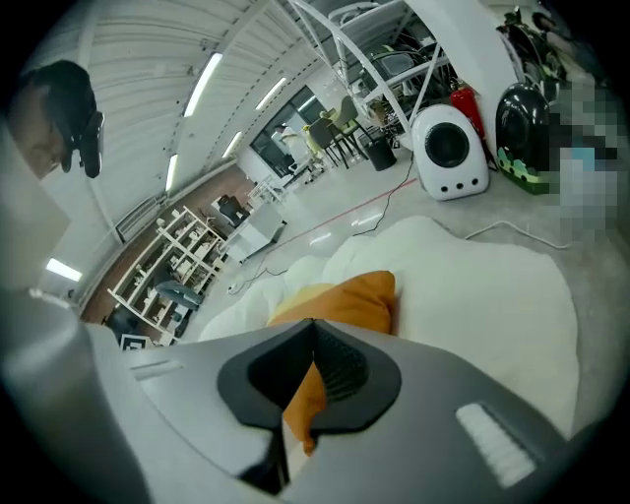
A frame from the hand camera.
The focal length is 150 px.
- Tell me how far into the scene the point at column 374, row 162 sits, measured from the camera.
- 122 cm.
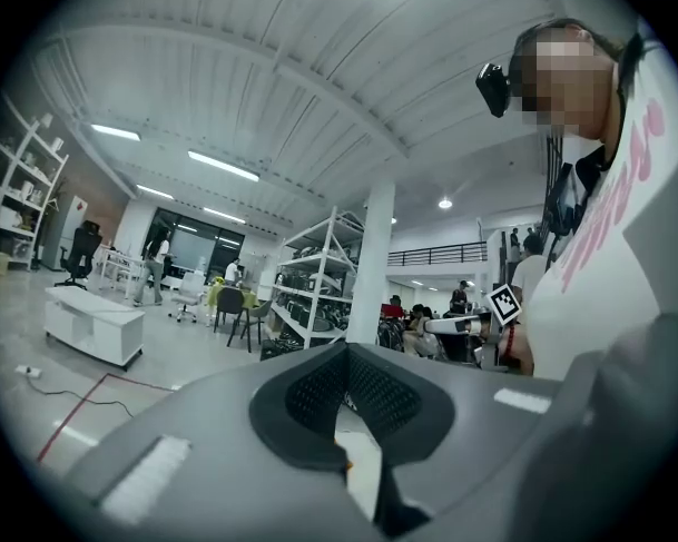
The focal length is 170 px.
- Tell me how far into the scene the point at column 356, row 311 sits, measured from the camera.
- 178 cm.
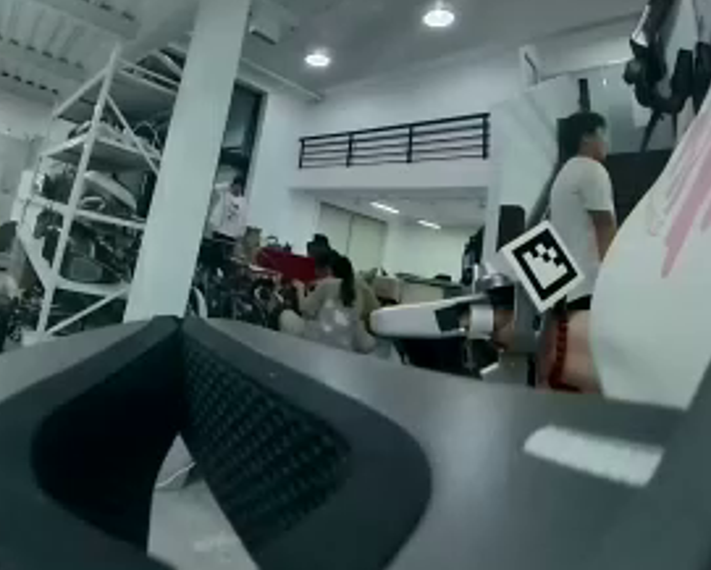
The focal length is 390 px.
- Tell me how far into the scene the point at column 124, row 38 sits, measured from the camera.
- 269 cm.
